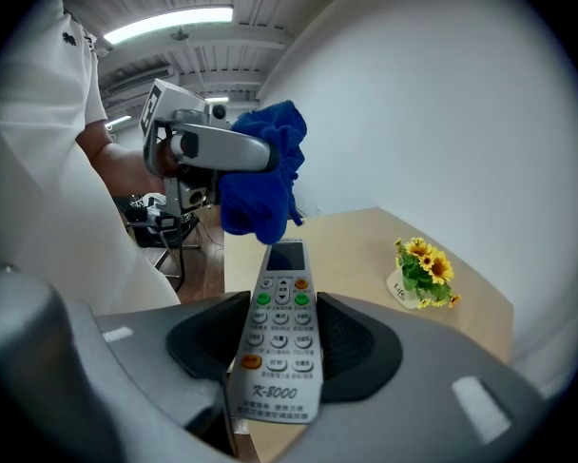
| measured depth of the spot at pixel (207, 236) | 164.1 cm. |
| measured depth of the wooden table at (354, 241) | 57.0 cm. |
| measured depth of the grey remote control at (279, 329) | 7.9 cm. |
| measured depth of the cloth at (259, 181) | 9.0 cm. |
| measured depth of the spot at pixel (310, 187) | 165.1 cm. |
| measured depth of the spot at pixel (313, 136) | 136.9 cm. |
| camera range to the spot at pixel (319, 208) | 156.5 cm. |
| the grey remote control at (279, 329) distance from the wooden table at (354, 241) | 56.4 cm. |
